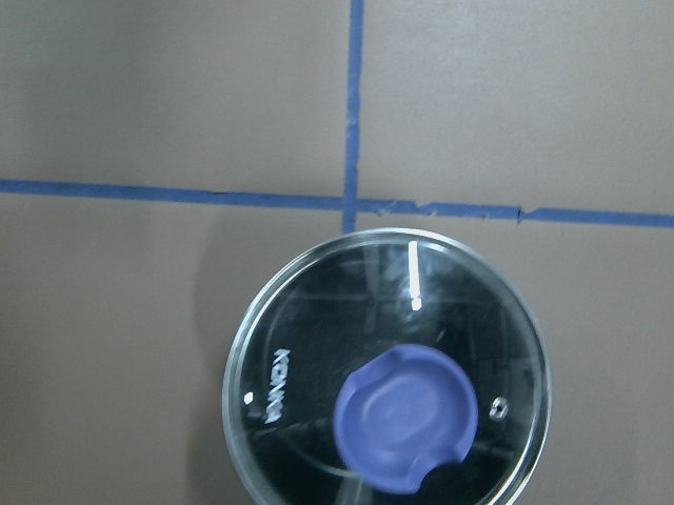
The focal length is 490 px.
### What's the distance to pixel <381, 32> from the camera position (centimetres)? Format: JSON
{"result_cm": 36.6}

### Compute the depth of pixel <217, 225> in camera coordinates. In centimetres, please. Format: JSON
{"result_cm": 35.5}

### In terms of distance from the camera, does pixel <374, 476> exceed pixel <94, 331>? Format: JSON
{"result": false}

